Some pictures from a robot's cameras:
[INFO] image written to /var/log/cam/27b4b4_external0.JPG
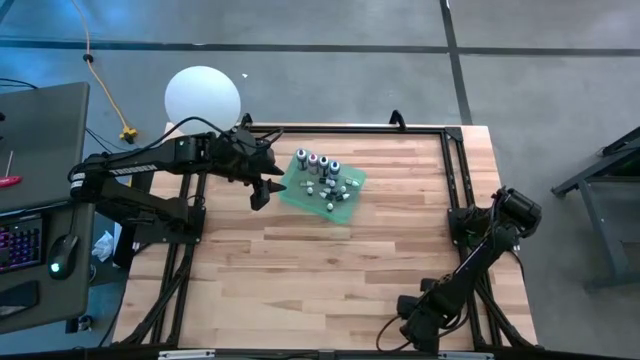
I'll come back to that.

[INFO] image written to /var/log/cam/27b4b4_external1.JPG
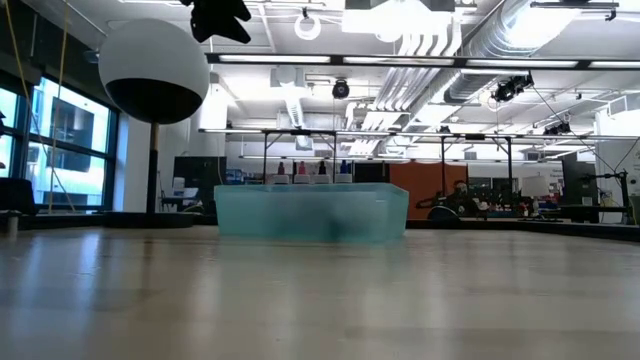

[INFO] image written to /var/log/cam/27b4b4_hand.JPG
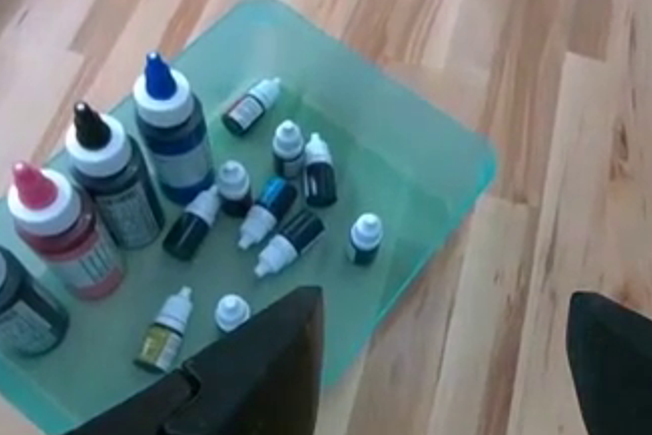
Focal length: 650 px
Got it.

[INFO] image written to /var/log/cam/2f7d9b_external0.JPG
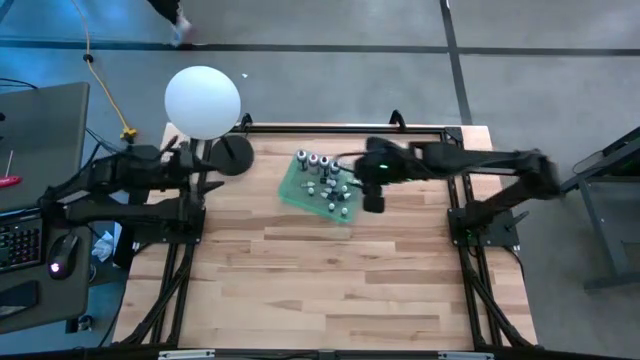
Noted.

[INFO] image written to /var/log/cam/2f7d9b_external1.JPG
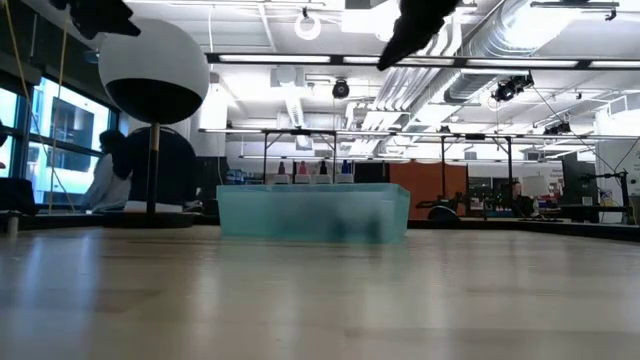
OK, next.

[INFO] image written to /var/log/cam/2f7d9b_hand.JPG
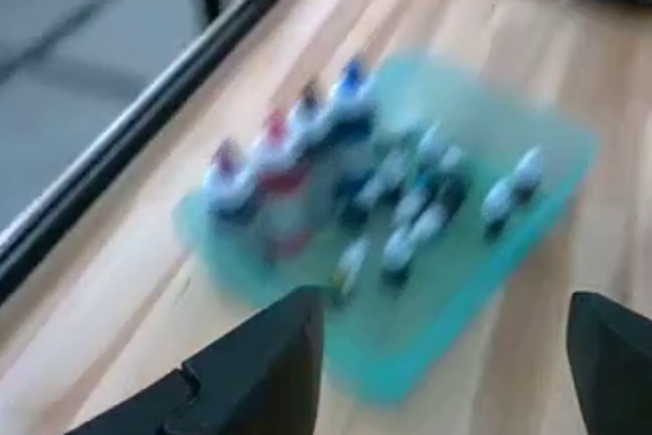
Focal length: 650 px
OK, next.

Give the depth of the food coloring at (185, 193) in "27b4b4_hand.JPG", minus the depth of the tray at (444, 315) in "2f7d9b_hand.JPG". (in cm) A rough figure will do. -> -6cm
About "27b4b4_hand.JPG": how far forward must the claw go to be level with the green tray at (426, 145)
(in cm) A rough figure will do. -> around 31cm
